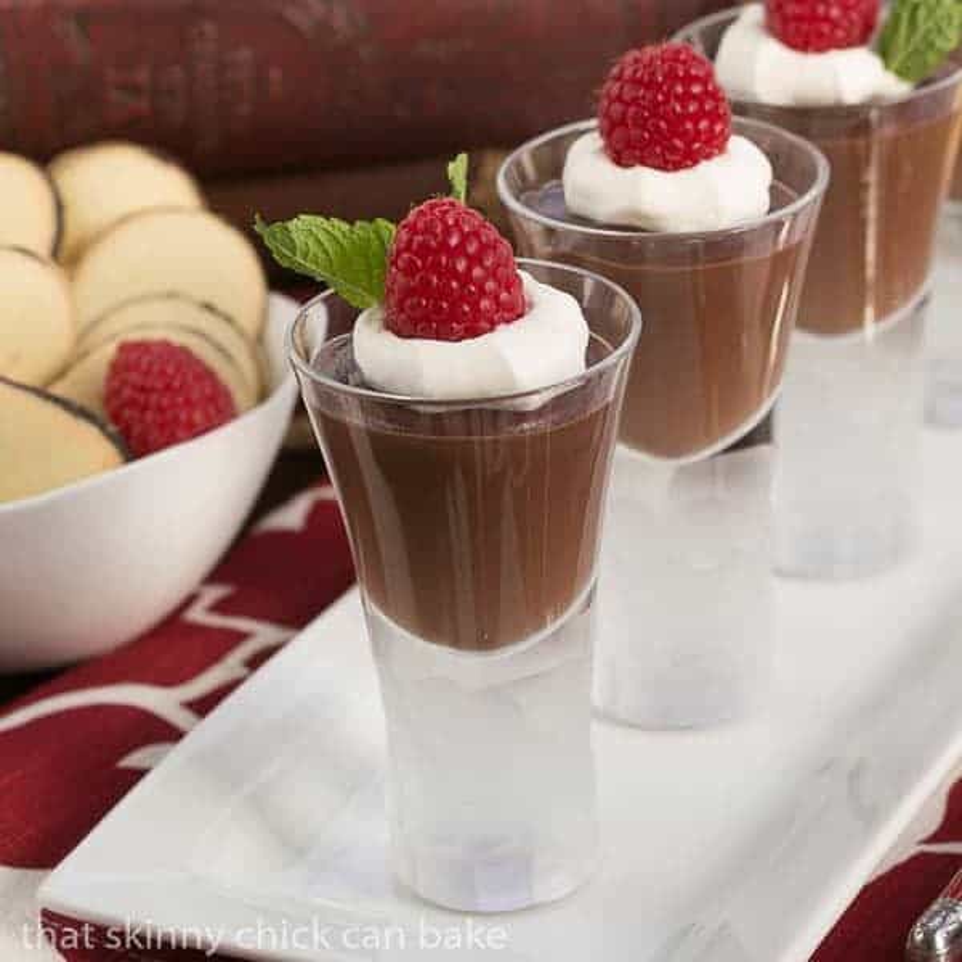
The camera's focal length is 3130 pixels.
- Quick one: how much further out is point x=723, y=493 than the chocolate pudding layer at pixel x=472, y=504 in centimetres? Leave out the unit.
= 8.5
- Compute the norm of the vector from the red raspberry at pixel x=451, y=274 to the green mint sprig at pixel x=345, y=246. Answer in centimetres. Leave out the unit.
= 2.6
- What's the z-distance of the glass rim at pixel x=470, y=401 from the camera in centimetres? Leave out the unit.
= 46.3
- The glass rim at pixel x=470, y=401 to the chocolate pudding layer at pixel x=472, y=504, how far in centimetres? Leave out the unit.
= 1.9
